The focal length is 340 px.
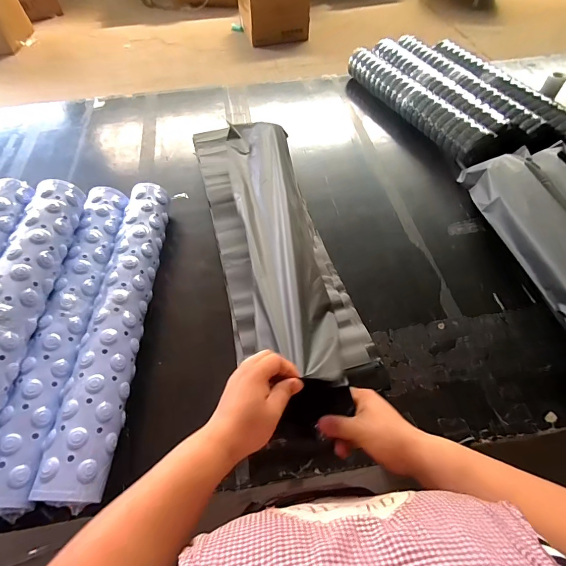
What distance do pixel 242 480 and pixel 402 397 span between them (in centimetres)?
29.0

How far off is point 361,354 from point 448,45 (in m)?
1.252

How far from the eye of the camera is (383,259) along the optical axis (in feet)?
2.441

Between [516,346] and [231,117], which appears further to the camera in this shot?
[231,117]

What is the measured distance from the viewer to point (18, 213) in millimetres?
654

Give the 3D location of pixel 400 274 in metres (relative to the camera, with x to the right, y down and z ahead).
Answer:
(0.251, -0.018, 0.717)

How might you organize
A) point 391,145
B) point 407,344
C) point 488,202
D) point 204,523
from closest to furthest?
1. point 204,523
2. point 407,344
3. point 488,202
4. point 391,145

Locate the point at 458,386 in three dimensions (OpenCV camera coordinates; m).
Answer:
(0.305, 0.180, 0.585)

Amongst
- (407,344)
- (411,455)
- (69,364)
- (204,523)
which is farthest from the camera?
(407,344)

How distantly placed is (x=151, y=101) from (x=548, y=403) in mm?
1333

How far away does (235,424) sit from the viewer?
1.147 ft

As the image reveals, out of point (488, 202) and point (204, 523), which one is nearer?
point (204, 523)

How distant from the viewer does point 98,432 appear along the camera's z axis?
1.580 ft

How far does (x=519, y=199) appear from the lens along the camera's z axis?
2.426ft

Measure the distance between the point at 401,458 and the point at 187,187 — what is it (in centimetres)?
78.0

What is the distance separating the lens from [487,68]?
3.650 feet

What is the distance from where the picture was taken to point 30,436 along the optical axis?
47.9 cm

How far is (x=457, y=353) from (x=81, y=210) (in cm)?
79.2

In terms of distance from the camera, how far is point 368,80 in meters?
1.139

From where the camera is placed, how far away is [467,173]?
2.876 ft

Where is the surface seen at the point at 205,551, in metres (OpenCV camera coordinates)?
(-0.057, 0.197, 0.247)

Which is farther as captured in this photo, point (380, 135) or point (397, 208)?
point (380, 135)

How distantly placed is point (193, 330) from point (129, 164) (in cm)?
58.4
